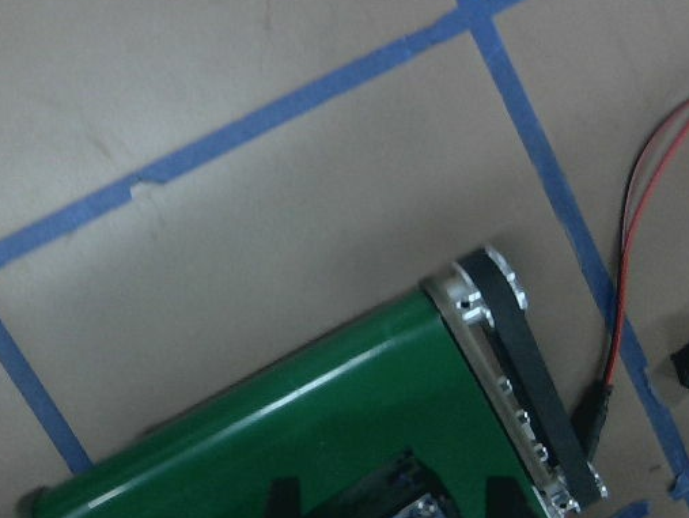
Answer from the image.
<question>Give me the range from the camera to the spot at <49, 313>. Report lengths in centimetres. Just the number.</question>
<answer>26.4</answer>
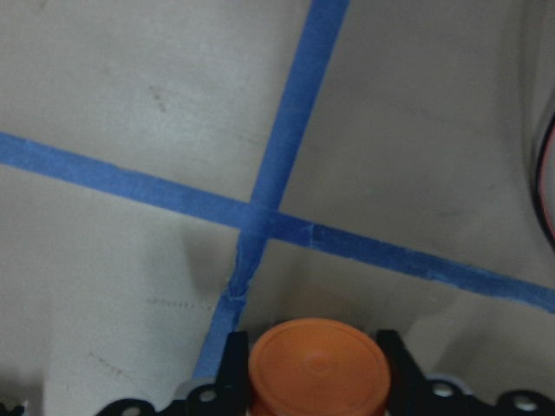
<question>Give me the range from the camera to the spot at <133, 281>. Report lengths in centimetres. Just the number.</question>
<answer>14.3</answer>
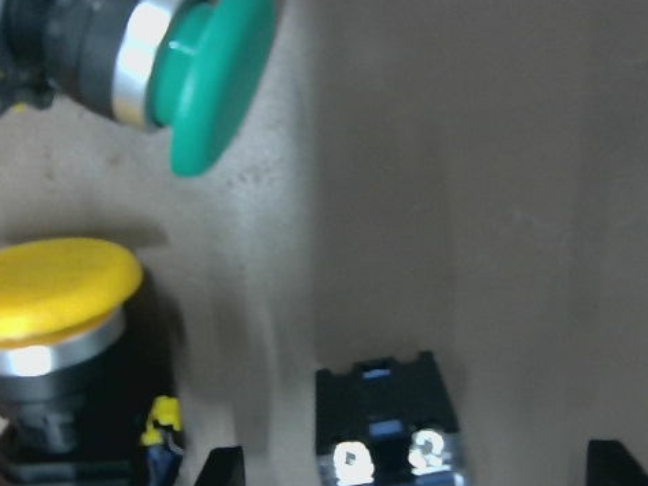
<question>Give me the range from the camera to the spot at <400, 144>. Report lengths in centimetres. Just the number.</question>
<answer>14.2</answer>
